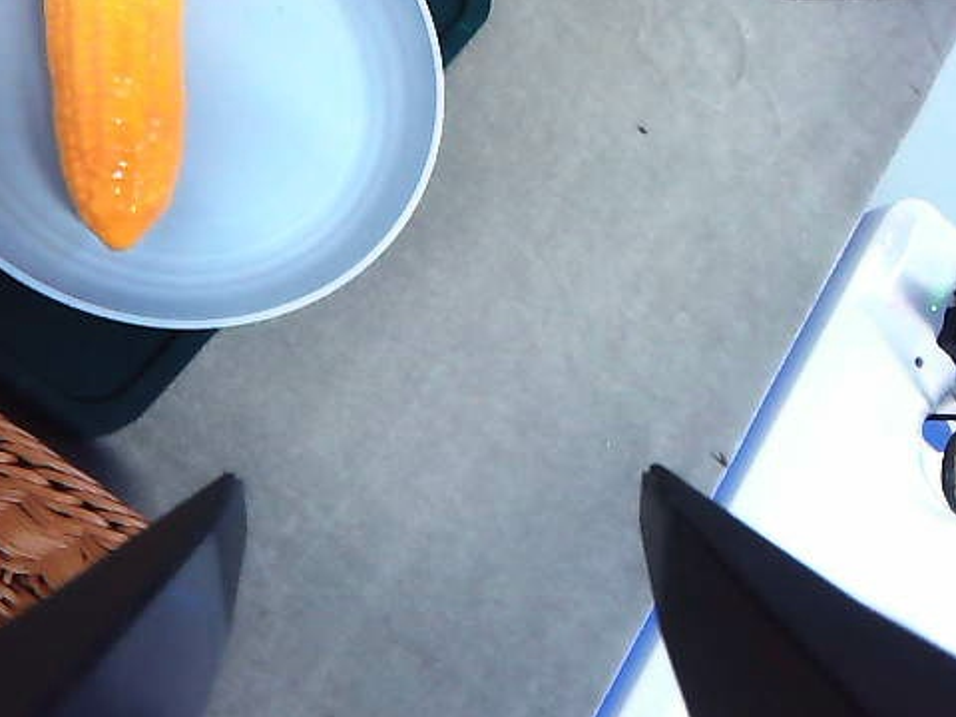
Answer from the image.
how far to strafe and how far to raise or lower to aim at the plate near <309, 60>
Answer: Adjust 5.8 cm left and 2.3 cm up.
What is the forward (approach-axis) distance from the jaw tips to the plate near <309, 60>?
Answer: Looks like 28.6 cm.
